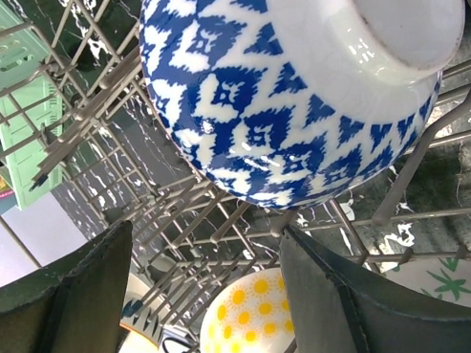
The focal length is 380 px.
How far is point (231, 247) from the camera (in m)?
0.429
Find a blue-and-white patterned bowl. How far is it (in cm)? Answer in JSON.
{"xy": [293, 62], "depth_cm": 9.7}
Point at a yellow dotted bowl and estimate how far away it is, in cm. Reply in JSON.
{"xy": [246, 328], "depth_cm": 21.9}
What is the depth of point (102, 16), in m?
0.333
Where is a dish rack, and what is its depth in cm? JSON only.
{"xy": [172, 206], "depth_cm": 44.8}
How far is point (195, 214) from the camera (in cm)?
43.9
